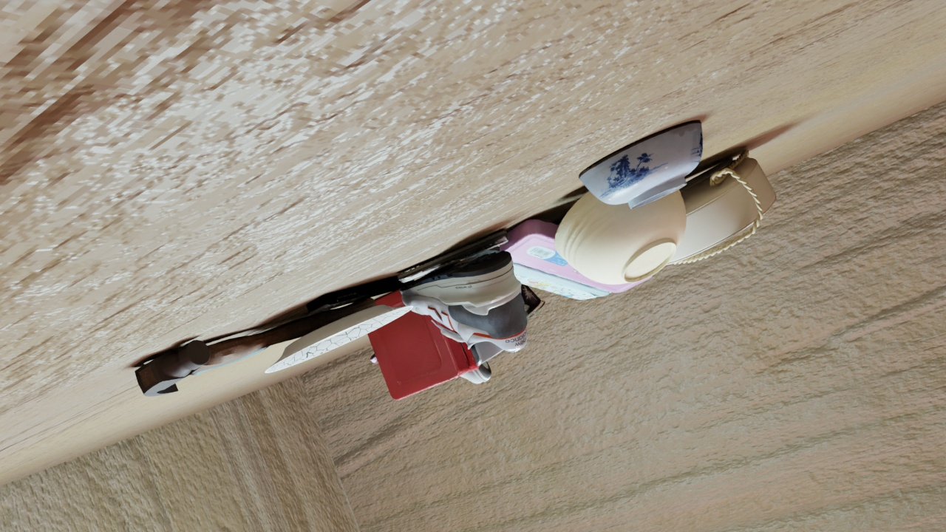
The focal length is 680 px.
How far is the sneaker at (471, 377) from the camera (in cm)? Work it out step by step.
Edges: (371, 362), (491, 373)
Actual size across the view ≈ 20.2 cm
Size in pixels = sqrt((491 - 371)^2 + (373 - 362)^2) = 121 px
Distance = focal length * actual size / size in pixels = 680 * 20.2 / 121 = 113.5 cm
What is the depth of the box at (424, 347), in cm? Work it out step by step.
Edges: (395, 291), (433, 386)
Actual size across the view ≈ 15.5 cm
Size in pixels = sqrt((433 - 395)^2 + (386 - 291)^2) = 102 px
Distance = focal length * actual size / size in pixels = 680 * 15.5 / 102 = 103.3 cm
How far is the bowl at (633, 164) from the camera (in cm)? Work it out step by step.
Edges: (581, 182), (701, 129)
Actual size across the view ≈ 11.7 cm
Size in pixels = sqrt((701 - 581)^2 + (182 - 129)^2) = 131 px
Distance = focal length * actual size / size in pixels = 680 * 11.7 / 131 = 60.7 cm
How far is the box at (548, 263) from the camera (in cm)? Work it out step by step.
Edges: (500, 248), (640, 283)
Actual size across the view ≈ 18.7 cm
Size in pixels = sqrt((640 - 500)^2 + (283 - 248)^2) = 144 px
Distance = focal length * actual size / size in pixels = 680 * 18.7 / 144 = 88.3 cm
